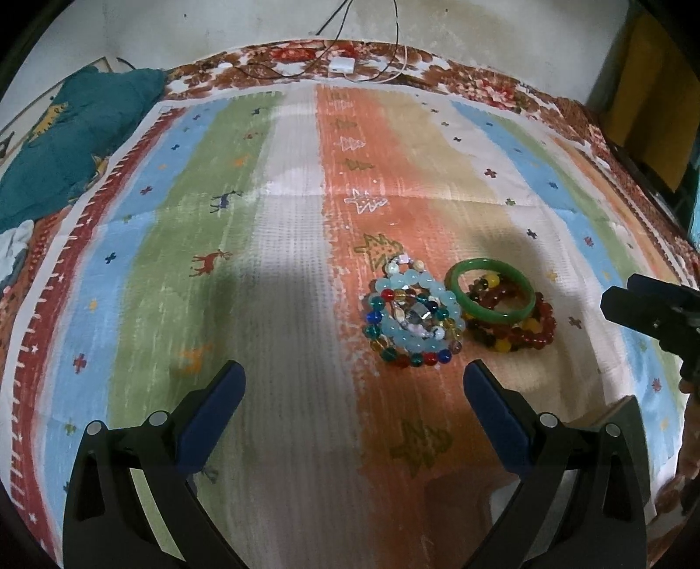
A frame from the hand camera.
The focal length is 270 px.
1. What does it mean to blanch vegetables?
Boil briefly, then chill in ice water
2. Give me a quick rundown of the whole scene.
A small pile of beaded bracelets and a green bangle sits on a striped, patterned cloth. The gripper's two dark fingers with blue inner pads reach in from the bottom edge. Behind are a floral fabric, some cables and a pale wall, with a teal fabric item at the left.
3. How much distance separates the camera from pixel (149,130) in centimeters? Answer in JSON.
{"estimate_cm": 35.3}
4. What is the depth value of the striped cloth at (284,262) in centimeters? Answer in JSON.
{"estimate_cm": 20.4}
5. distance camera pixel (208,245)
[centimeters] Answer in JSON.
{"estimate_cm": 20.6}
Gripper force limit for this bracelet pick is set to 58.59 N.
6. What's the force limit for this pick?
58.59 N
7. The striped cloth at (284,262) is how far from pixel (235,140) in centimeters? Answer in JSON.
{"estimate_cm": 24.7}
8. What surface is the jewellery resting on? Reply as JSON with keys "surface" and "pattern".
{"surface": "cloth", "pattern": "multicoloured stripes with small motifs"}
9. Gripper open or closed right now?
Open
